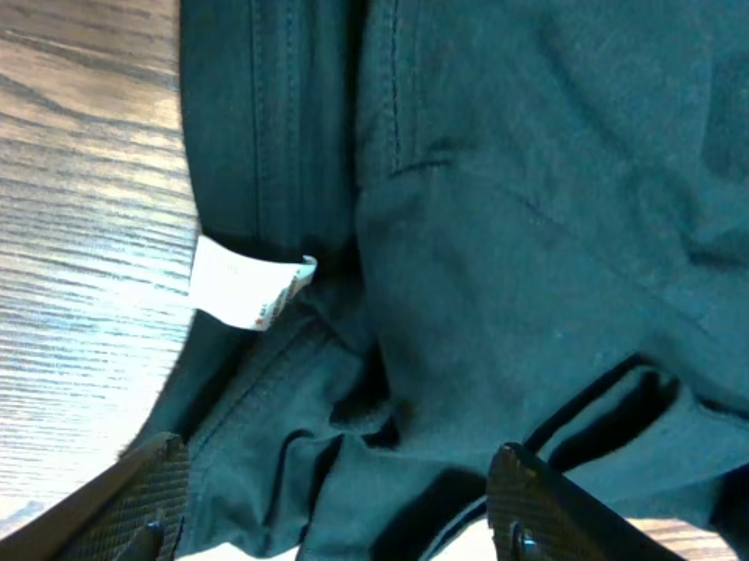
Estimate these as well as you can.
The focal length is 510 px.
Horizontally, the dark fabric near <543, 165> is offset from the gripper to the right.
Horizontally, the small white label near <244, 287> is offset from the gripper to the left.
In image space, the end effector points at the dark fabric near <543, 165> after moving up.
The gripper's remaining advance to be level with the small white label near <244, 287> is 6.1 cm.
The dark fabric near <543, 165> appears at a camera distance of 14.2 cm.
